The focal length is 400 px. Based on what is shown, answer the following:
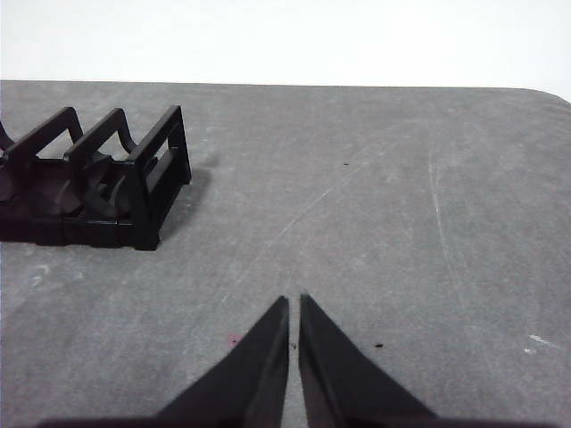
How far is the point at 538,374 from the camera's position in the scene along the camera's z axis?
236 millimetres

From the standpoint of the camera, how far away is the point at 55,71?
0.682m

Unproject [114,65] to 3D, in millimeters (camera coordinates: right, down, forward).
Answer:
(-297, -246, 675)

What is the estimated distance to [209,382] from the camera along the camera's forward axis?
0.076m

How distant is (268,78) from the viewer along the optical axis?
0.683 meters

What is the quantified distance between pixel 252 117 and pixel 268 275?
32.3cm

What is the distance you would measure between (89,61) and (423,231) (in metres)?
0.616

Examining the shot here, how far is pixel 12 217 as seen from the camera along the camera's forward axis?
0.314 metres

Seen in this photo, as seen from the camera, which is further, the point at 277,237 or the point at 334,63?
the point at 334,63

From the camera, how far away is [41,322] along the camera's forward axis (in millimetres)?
260

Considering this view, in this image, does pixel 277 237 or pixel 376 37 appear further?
pixel 376 37

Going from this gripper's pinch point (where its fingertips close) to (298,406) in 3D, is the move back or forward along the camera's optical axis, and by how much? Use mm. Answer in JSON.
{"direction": "forward", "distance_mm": 92}

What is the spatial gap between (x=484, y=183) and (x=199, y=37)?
487 millimetres

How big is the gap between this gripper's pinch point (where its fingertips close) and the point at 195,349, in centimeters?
14.6

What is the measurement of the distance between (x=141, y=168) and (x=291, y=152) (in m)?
0.214

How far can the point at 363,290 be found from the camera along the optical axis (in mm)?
289

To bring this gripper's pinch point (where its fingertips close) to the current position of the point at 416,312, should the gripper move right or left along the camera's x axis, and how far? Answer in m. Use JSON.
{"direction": "right", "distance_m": 0.083}

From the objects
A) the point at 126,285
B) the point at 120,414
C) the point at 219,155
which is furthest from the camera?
the point at 219,155

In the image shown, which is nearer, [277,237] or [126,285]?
[126,285]

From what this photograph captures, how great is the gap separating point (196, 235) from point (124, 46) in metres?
0.475

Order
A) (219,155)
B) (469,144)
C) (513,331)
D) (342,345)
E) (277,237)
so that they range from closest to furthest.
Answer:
1. (342,345)
2. (513,331)
3. (277,237)
4. (219,155)
5. (469,144)

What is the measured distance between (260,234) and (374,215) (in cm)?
10.7

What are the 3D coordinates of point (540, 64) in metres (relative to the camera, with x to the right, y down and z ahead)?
(0.407, -0.244, 0.664)

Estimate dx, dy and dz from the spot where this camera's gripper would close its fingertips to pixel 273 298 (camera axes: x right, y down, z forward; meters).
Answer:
(-0.014, 0.030, 0.158)

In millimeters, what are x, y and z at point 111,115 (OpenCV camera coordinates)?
(-158, -85, 354)

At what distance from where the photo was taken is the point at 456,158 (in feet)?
1.535

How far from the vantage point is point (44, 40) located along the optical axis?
655 mm
